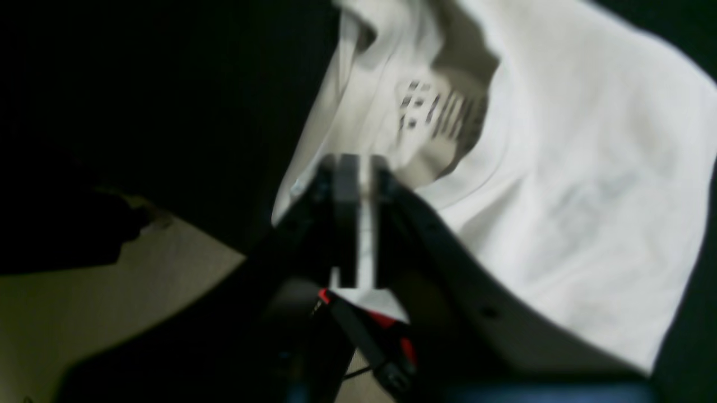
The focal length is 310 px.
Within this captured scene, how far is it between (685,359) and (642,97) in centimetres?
16.6

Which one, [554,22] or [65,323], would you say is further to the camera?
[65,323]

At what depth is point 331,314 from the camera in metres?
0.208

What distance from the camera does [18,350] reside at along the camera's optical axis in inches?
41.28

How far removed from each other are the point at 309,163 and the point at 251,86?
7.6 centimetres

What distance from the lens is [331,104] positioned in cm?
21.0

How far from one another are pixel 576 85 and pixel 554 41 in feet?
0.100

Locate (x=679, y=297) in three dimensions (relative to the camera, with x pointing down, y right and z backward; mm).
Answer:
(59, 197, -186)

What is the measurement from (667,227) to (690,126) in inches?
2.42

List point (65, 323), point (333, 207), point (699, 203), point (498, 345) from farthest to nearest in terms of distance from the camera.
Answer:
point (65, 323), point (699, 203), point (333, 207), point (498, 345)

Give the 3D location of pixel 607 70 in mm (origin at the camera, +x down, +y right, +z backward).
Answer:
(-79, 150, -183)

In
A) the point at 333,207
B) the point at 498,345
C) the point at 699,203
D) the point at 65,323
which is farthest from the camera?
the point at 65,323

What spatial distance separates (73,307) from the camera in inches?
39.06

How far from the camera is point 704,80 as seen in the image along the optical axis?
0.580ft

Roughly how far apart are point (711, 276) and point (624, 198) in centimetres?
7.3

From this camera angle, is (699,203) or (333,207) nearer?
(333,207)

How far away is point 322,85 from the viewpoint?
21.7 cm

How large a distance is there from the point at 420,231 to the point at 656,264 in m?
0.200

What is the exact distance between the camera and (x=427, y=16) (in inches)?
7.46

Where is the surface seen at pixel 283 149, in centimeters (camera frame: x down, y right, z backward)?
(-3.9, -5.6, -22.7)

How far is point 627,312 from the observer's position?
184 millimetres

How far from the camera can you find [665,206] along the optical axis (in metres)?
0.183

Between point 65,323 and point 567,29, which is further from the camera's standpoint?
point 65,323
